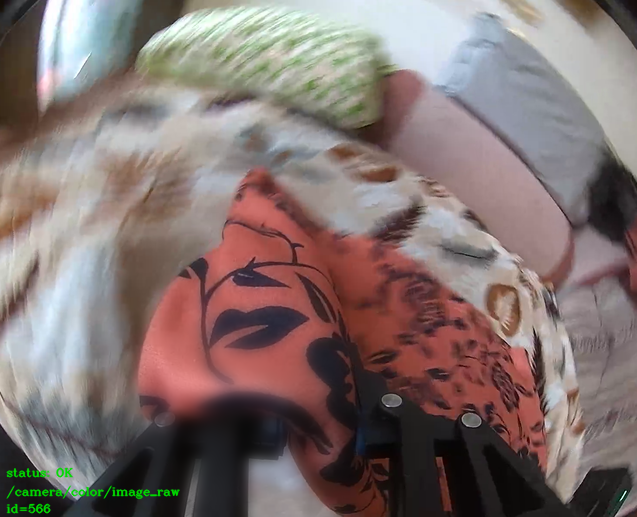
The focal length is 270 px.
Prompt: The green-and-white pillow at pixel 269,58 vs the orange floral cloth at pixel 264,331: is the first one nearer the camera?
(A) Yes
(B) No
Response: (B)

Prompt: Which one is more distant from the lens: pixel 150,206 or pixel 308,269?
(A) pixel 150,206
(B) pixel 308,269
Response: (A)

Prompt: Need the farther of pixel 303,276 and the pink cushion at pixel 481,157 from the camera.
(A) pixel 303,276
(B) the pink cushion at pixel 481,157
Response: (B)

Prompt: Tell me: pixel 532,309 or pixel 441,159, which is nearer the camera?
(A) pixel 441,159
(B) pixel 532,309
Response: (B)

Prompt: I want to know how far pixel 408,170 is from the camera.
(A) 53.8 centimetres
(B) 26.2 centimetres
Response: (A)

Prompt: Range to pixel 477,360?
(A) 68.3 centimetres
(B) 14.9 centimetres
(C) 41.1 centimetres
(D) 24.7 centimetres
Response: (D)

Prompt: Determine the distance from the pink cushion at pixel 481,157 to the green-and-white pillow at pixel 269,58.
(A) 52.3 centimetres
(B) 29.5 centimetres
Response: (A)

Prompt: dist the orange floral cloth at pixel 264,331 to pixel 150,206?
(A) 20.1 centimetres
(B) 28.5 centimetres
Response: (A)

